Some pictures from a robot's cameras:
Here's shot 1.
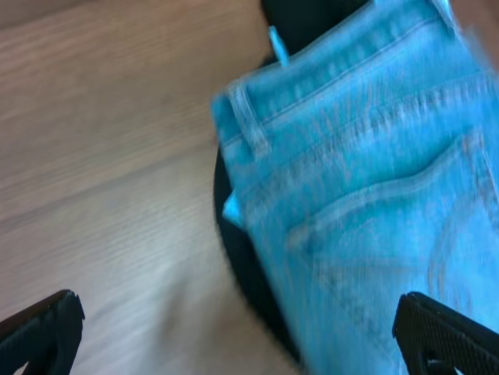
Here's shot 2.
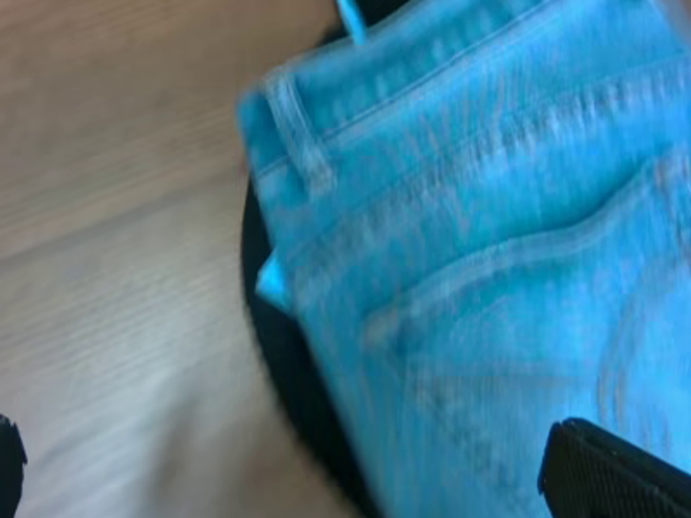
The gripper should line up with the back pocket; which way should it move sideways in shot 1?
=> right
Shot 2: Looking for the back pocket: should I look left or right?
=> right
